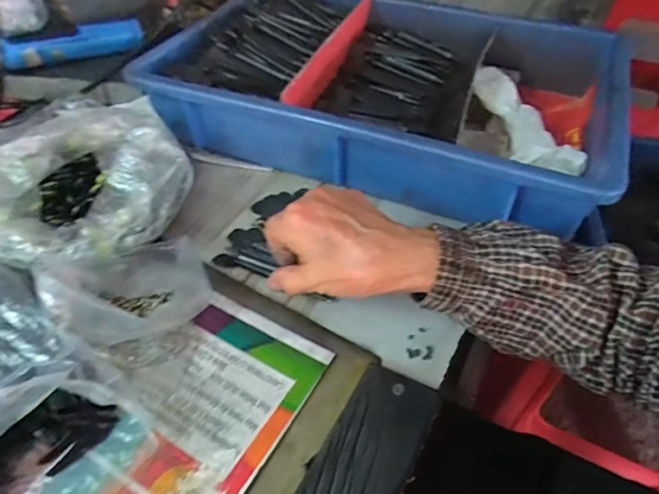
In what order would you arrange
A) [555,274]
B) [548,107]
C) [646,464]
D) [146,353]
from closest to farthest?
[555,274], [146,353], [548,107], [646,464]

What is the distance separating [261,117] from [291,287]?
170mm

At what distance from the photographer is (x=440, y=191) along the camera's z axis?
1.350 ft

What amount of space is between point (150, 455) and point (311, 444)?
0.094 metres

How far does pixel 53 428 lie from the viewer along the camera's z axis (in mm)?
296

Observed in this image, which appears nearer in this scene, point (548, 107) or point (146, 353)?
point (146, 353)

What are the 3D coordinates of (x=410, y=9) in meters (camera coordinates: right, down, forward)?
(0.101, -0.296, 0.616)

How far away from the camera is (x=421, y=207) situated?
0.440 m

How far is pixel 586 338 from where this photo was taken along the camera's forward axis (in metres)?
0.302

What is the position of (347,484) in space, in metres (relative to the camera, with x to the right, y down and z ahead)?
(0.010, 0.130, 0.270)

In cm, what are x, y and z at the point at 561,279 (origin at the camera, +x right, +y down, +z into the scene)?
(13.8, 1.9, 29.4)

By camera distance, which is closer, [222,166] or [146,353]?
[146,353]

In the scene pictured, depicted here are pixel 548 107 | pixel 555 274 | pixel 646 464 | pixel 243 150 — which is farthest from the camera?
pixel 646 464

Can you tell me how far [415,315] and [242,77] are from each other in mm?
303

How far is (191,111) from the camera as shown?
1.543 ft

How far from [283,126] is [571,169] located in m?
0.252

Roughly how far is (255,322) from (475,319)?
0.153 metres

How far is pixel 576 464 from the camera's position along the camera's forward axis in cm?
47.4

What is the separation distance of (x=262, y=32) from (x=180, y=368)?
0.388 m

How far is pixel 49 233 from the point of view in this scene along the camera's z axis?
363 millimetres

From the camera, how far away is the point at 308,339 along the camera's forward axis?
34.5 centimetres

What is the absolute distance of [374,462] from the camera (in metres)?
0.280
